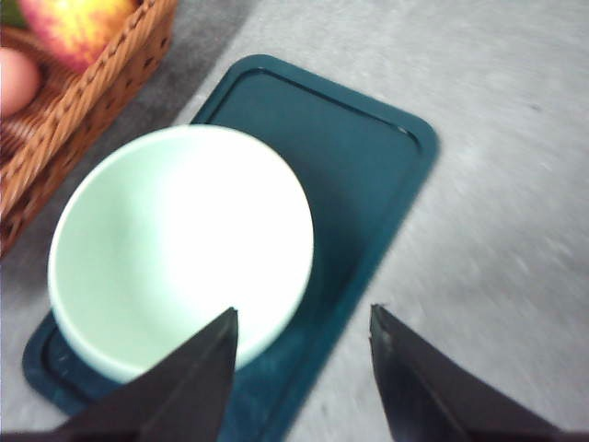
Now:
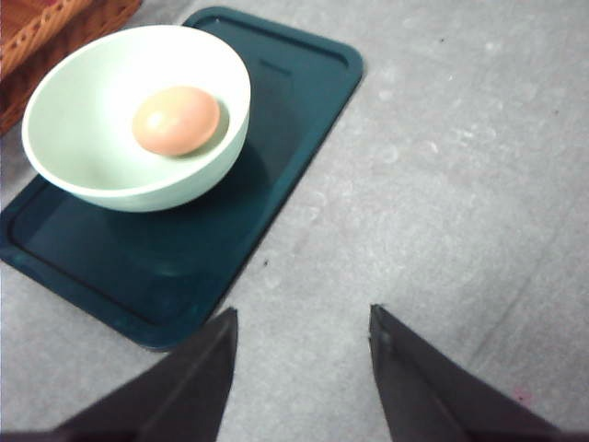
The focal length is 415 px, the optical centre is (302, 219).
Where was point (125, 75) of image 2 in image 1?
[162, 180]
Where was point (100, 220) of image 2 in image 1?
hidden
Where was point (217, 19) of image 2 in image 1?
[262, 72]
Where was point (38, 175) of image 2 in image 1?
hidden
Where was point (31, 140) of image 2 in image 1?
[61, 298]
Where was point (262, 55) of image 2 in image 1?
[317, 126]
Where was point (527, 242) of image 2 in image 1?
out of view
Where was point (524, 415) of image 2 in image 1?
on the gripper
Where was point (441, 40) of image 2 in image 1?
[536, 109]
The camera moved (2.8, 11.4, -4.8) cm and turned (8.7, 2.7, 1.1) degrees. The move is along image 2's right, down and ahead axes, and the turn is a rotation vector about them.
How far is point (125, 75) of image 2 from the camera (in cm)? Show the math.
Match in image 1: (162, 180)
Lens distortion: small
Without the rotation = (162, 180) rotated by (-8.7, -2.7, -1.1) degrees = (140, 246)
Disparity in y = 246 - 75 = 171 px
Pixels from centre = 246 - 219 = 27 px
Depth = (focal length · move down - pixels from centre · move ahead) / disparity = (415 · 11.4 - 27 · (-4.8)) / 171 = (4731 - (-129.6)) / 171 = 4860.6 / 171 = 28.4 cm
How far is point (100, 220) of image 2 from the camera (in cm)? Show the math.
Match in image 1: hidden, so can't triangulate
Depth by eye ≈ 27.8 cm
